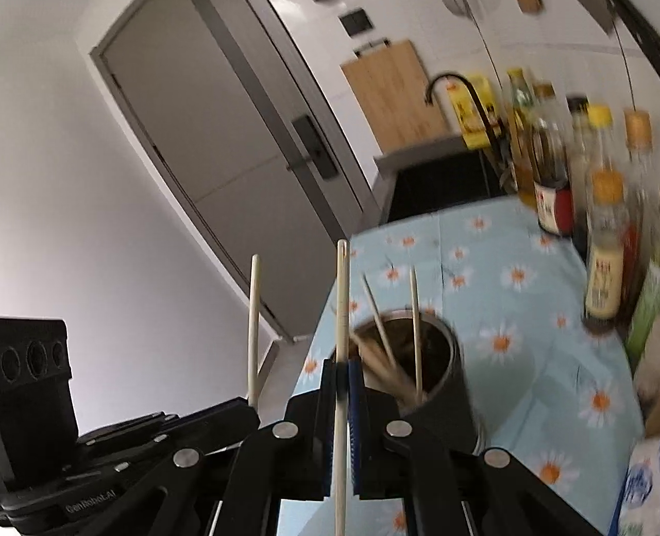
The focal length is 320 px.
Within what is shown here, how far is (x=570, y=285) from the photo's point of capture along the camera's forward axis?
36.1 centimetres

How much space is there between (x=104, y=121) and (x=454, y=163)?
1.626 meters

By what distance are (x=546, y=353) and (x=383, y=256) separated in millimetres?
399

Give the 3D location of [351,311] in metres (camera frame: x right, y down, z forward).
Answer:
(0.038, 0.077, 0.559)

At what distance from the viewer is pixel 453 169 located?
38.80 inches

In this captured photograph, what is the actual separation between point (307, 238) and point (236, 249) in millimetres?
431

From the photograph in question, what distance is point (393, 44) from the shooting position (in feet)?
2.770

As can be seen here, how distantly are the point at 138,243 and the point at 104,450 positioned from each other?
56.79 inches

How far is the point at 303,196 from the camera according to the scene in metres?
1.351

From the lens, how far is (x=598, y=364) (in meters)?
0.255

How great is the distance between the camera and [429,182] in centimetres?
103.2

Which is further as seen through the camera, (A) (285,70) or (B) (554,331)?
(A) (285,70)

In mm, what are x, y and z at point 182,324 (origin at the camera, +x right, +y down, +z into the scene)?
(-747, 274, 1453)

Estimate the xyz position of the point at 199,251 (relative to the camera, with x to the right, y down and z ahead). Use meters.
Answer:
(-0.721, -0.099, 1.651)

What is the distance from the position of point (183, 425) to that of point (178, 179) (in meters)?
1.576

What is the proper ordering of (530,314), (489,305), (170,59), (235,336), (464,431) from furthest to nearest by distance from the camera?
(235,336) → (170,59) → (489,305) → (530,314) → (464,431)

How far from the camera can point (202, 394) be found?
1.448 meters

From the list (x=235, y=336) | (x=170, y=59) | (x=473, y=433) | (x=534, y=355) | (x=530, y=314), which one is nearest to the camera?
(x=473, y=433)

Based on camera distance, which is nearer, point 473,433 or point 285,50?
point 473,433

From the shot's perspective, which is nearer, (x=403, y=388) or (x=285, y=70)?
(x=403, y=388)

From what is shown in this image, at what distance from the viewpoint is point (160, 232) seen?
1442 mm

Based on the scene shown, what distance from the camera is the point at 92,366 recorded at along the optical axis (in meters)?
0.983

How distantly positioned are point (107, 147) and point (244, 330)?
1303 mm
